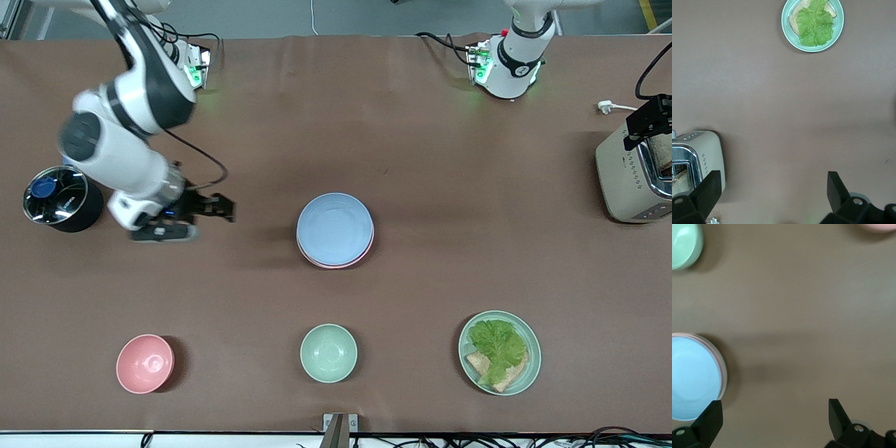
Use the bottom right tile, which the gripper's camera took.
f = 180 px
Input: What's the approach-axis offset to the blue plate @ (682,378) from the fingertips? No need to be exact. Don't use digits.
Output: Twenty-seven centimetres
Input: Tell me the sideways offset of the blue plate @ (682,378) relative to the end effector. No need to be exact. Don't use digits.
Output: Twenty-four centimetres left
